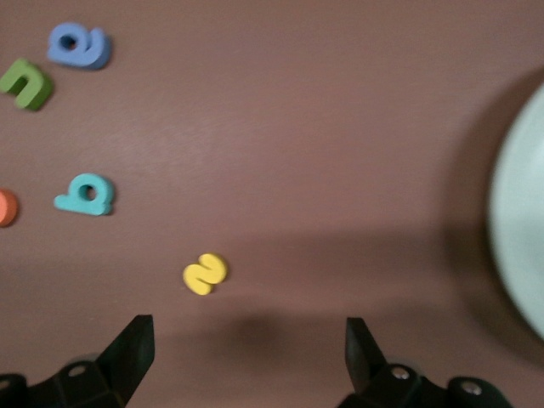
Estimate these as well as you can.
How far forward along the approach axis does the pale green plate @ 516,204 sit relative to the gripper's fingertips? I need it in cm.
About 3.3 cm
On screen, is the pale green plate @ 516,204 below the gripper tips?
No
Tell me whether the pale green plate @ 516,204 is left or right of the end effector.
Right
